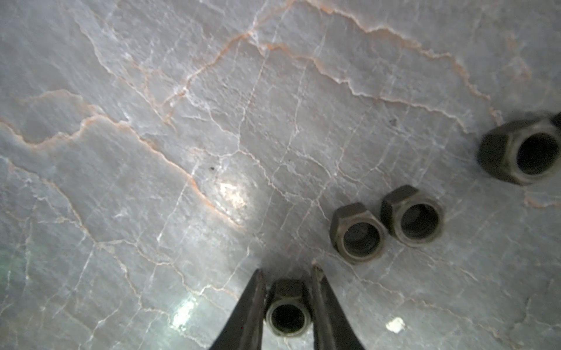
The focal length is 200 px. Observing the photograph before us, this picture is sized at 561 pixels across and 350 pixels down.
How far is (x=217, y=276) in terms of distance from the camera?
0.10 m

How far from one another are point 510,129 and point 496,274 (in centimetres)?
6.1

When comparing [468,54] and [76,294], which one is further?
[76,294]

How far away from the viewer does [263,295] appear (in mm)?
87

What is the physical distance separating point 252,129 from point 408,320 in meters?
0.11

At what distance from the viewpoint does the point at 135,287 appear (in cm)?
9.8

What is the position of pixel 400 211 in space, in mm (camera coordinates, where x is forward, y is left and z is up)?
(74, -44, -15)

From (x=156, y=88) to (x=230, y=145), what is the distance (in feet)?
0.12

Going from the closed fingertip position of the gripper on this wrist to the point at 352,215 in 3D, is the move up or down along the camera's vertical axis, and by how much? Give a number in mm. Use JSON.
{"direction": "up", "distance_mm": 35}

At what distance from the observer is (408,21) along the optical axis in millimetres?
71

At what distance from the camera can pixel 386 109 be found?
77mm

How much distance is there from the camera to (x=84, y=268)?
0.318 ft

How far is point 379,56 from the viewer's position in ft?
0.24

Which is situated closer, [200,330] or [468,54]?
[468,54]

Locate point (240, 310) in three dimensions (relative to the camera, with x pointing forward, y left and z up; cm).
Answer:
(6.9, 1.5, -4.6)

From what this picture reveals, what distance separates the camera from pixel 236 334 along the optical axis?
0.06 m

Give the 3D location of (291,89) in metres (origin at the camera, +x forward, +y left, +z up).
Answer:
(0.077, -0.003, 0.029)

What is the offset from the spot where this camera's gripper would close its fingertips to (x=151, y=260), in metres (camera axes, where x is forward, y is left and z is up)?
(0.000, 0.069, 0.011)

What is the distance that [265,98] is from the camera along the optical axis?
0.08m

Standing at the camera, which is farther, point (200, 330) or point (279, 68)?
point (200, 330)

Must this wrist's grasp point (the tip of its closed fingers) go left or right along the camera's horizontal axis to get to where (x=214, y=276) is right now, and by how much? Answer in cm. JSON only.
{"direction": "left", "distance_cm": 3.8}

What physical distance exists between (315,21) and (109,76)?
8.3 centimetres

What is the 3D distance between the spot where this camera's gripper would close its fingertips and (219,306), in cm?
3.9

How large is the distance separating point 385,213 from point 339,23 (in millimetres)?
71

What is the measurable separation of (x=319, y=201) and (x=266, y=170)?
26mm
